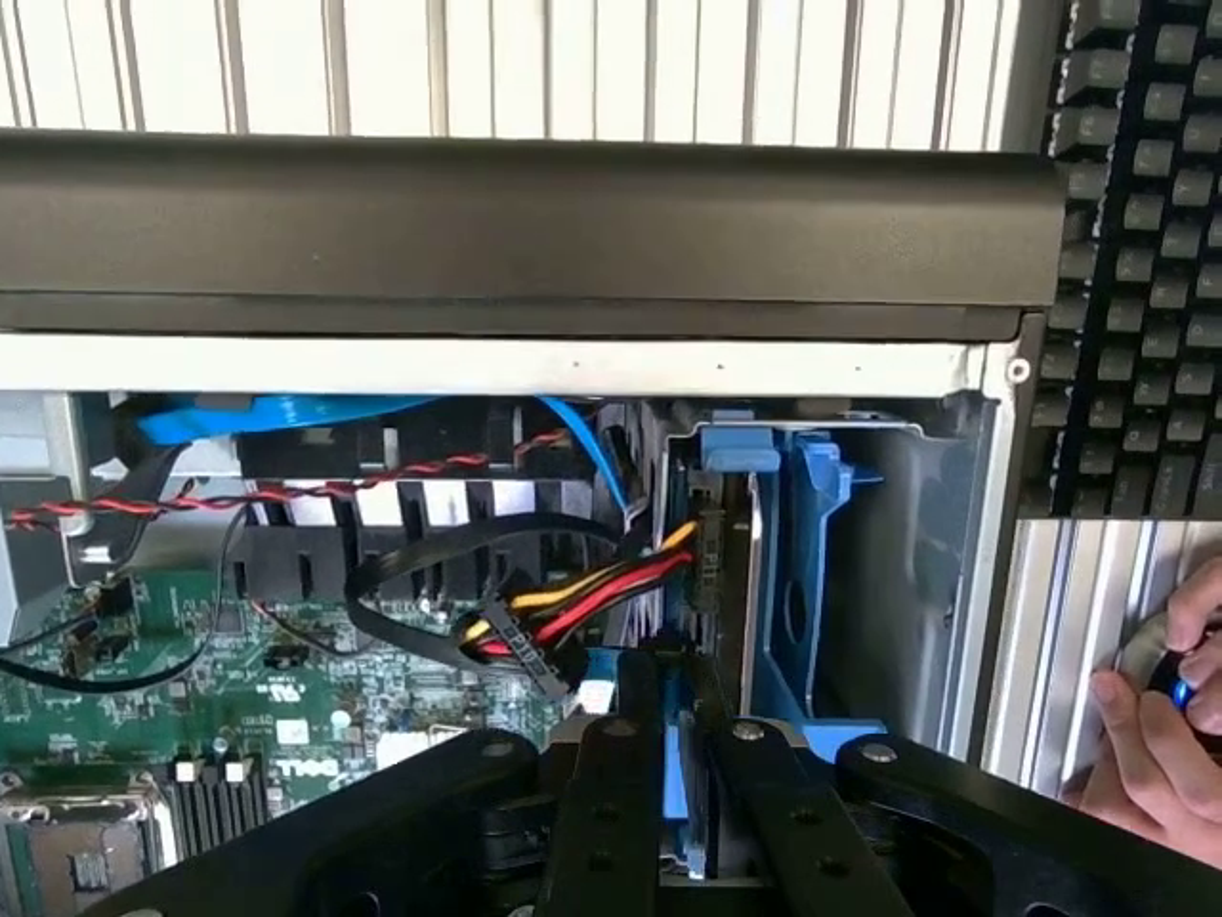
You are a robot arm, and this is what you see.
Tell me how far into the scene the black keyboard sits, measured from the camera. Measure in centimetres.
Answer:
30.2cm
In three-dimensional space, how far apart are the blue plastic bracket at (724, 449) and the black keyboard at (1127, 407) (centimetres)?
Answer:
23.2cm
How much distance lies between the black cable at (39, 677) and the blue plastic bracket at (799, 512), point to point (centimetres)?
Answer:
30.1cm
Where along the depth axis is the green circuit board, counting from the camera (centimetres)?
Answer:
33.2cm
